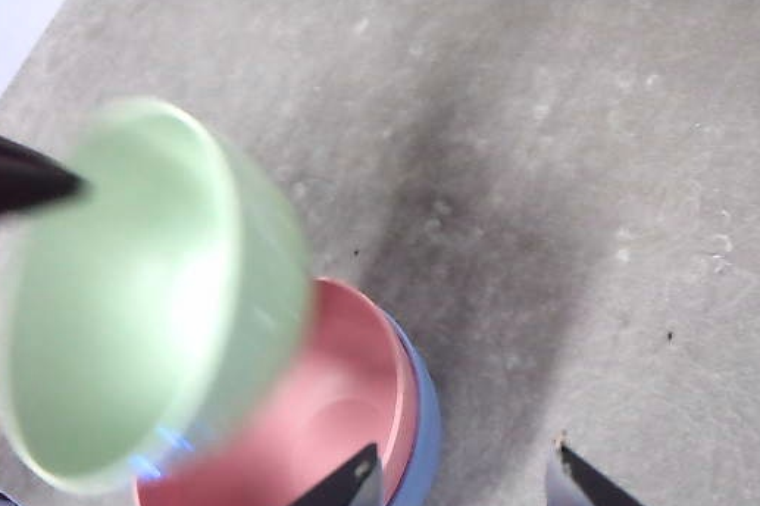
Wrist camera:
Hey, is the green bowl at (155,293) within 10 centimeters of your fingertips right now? No.
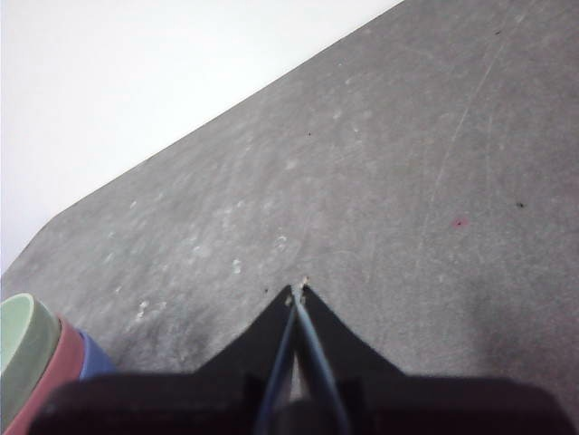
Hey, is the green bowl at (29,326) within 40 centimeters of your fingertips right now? Yes.
